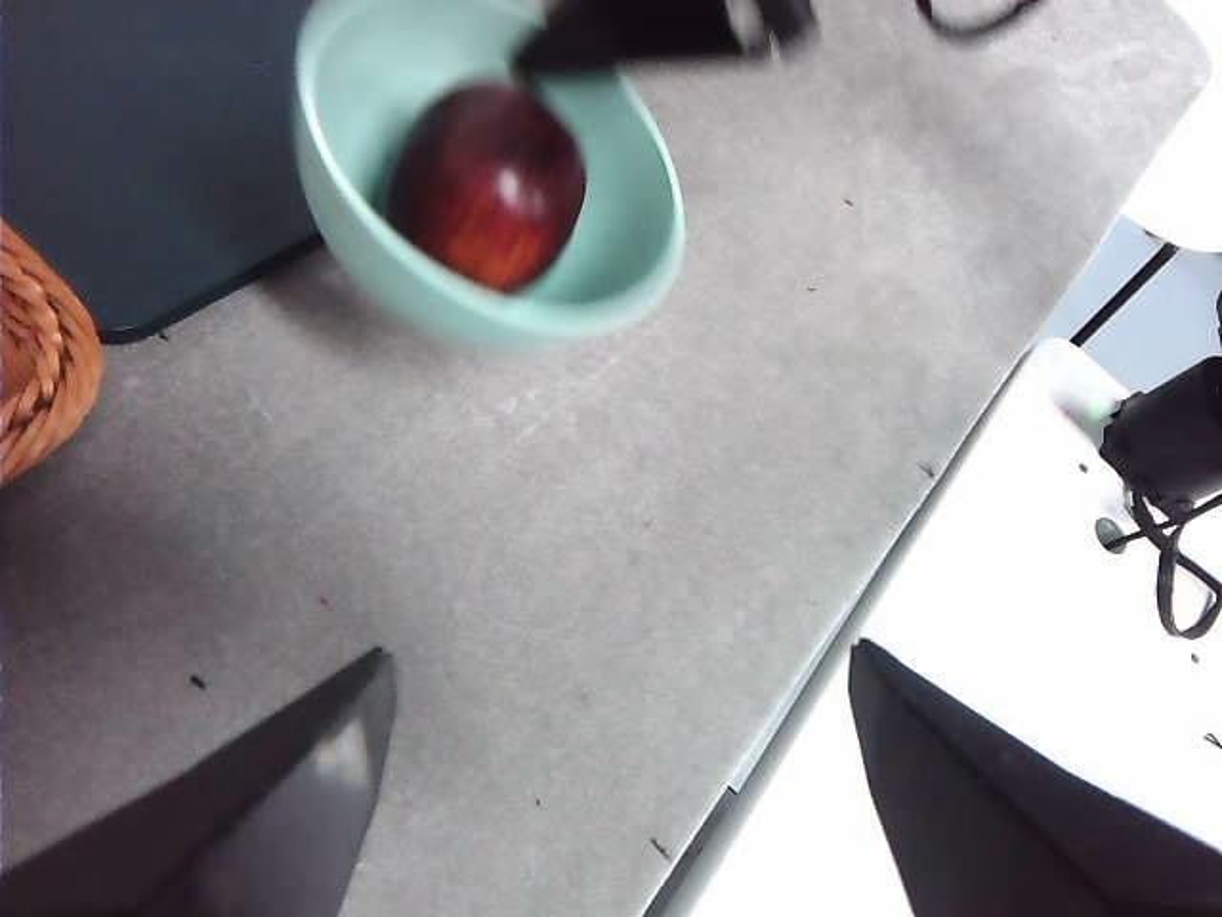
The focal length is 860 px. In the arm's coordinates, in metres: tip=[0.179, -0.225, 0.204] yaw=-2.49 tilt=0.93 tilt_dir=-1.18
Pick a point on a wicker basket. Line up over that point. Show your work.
Wicker basket: pixel (48, 339)
Spot straight below the gripper: (440, 835)
Gap right in the picture: about -0.125 m
Gap up in the picture: about 0.108 m
Picture right, in the arm's axes = (cos(yaw), sin(yaw)) = (cos(-2.49), sin(-2.49)) = (-0.795, -0.606)
Picture up, in the arm's axes = (-sin(yaw), cos(yaw)) = (0.606, -0.795)
Move = gap right * picture right + gap up * picture up = -0.125 * (-0.795, -0.606) + 0.108 * (0.606, -0.795) = (0.165, -0.010) m
Goal = tip + move = (0.179, -0.225) + (0.165, -0.010) = (0.344, -0.235) m
Length of the move = sqrt(0.165^2 + (-0.010)^2) = 0.165 m
Lined up already (within 0.02 m)? 0.165 >= 0.02, so no
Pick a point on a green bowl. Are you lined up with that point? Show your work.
Green bowl: pixel (375, 58)
Spot straight below the gripper: (440, 835)
Gap right in the picture: about -0.058 m
Gap up in the picture: about 0.222 m
Picture right, in the arm's axes = (cos(yaw), sin(yaw)) = (cos(-2.49), sin(-2.49)) = (-0.795, -0.606)
Picture up, in the arm's axes = (-sin(yaw), cos(yaw)) = (0.606, -0.795)
Move = gap right * picture right + gap up * picture up = -0.058 * (-0.795, -0.606) + 0.222 * (0.606, -0.795) = (0.181, -0.141) m
Goal = tip + move = (0.179, -0.225) + (0.181, -0.141) = (0.360, -0.366) m
Length of the move = sqrt(0.181^2 + (-0.141)^2) = 0.229 m
Lined up (within 0.02 m)? 0.229 >= 0.02, so no
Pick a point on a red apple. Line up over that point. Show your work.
Red apple: pixel (489, 172)
Spot straight below the gripper: (440, 835)
Gap right in the picture: about -0.018 m, after correcting for the viewing angle (in raw pixels, the point is right of the landing spot)
Gap up in the picture: about 0.177 m
Picture right, in the arm's axes = (cos(yaw), sin(yaw)) = (cos(-2.49), sin(-2.49)) = (-0.795, -0.606)
Picture up, in the arm's axes = (-sin(yaw), cos(yaw)) = (0.606, -0.795)
Move = gap right * picture right + gap up * picture up = -0.018 * (-0.795, -0.606) + 0.177 * (0.606, -0.795) = (0.122, -0.130) m
Goal = tip + move = (0.179, -0.225) + (0.122, -0.130) = (0.301, -0.355) m
Length of the move = sqrt(0.122^2 + (-0.130)^2) = 0.178 m
Lined up already (within 0.02 m)? 0.178 >= 0.02, so no
